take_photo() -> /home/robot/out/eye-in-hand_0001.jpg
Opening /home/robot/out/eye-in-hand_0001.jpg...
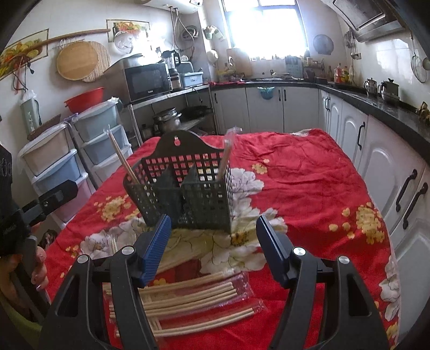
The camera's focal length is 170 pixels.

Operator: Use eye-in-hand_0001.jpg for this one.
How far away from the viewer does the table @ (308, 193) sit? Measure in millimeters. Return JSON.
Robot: {"answer_mm": 295}
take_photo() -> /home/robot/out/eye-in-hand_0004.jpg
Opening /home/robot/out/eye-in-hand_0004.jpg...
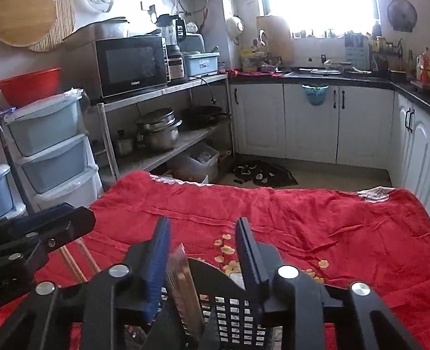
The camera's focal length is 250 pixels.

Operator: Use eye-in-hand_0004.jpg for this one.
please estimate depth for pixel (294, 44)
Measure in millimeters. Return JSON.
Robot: {"answer_mm": 1987}
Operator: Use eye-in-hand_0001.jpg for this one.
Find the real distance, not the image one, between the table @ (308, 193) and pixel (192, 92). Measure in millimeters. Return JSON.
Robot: {"answer_mm": 1999}
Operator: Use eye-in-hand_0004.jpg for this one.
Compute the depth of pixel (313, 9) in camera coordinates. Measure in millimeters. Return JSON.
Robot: {"answer_mm": 1797}
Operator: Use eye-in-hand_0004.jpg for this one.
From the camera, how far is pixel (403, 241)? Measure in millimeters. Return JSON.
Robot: {"answer_mm": 349}
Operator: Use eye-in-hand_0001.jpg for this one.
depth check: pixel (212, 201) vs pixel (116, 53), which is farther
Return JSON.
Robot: {"answer": "pixel (116, 53)"}
